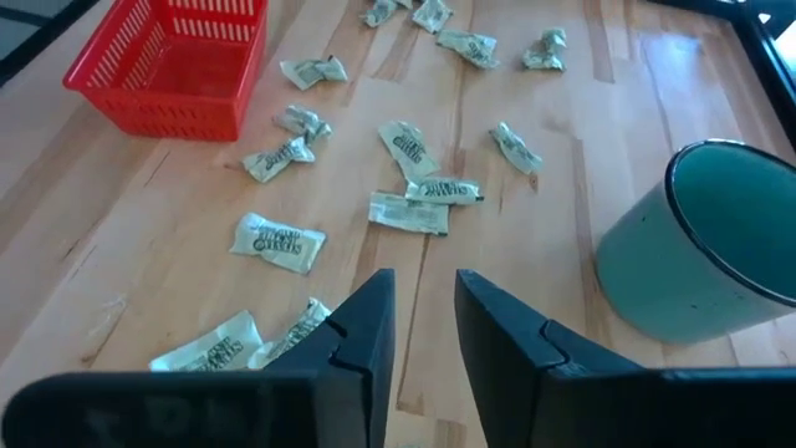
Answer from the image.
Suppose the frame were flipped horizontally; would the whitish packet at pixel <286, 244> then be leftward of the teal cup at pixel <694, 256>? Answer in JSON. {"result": "no"}
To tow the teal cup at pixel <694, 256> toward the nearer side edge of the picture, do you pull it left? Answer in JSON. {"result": "no"}
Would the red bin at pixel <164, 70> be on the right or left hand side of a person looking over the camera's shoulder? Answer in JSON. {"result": "left"}
